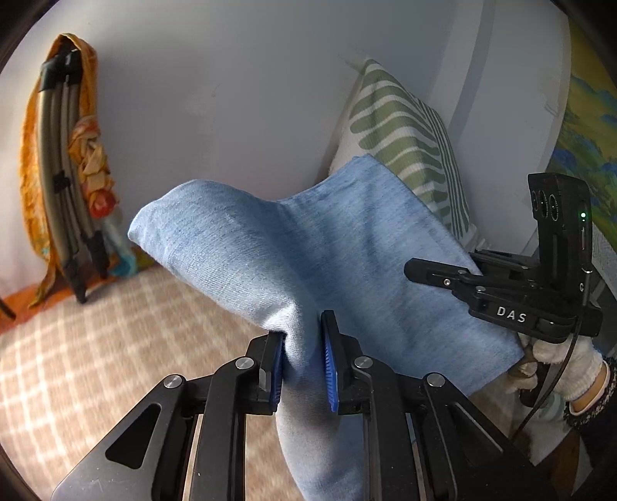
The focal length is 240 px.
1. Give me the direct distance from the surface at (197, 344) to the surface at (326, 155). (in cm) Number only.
48.4
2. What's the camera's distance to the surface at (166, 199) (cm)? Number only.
11.7
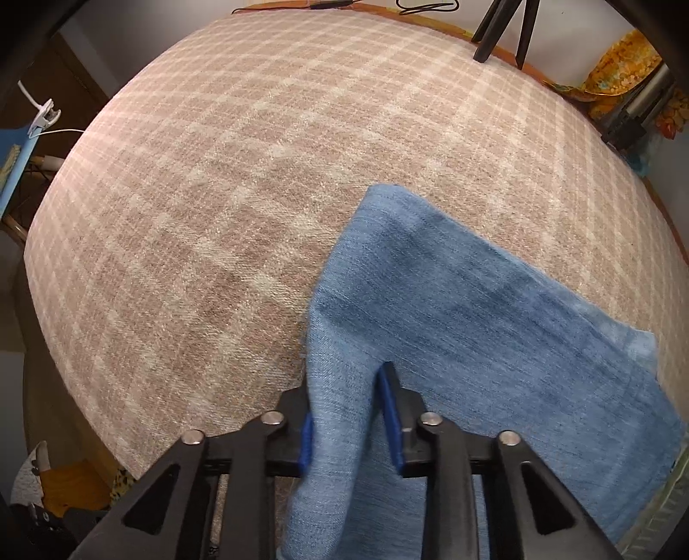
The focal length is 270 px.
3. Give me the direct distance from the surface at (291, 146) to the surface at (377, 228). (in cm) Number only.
9.6
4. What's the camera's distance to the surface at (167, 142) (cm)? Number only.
16.6
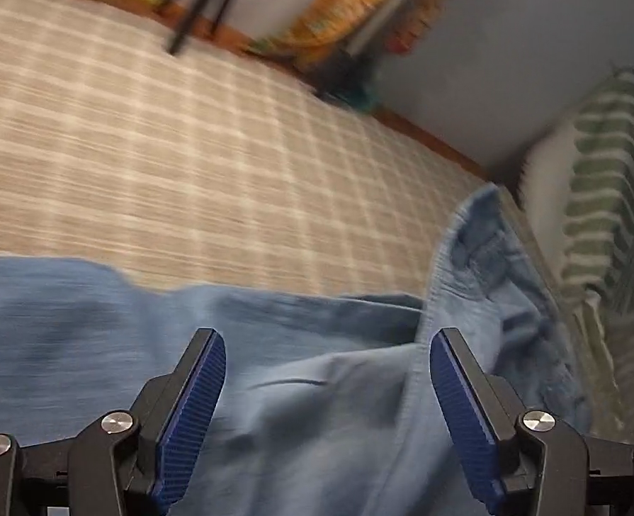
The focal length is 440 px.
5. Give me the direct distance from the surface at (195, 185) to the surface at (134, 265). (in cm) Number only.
8.5
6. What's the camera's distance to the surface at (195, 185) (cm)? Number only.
28.5
